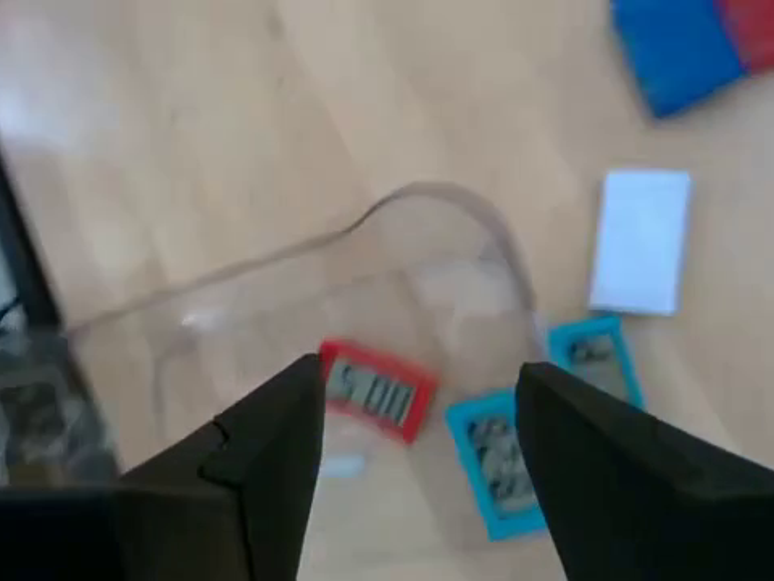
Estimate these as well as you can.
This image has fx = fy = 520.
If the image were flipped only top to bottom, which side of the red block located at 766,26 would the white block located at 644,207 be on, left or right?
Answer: left
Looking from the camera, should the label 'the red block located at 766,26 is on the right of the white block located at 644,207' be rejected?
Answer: no
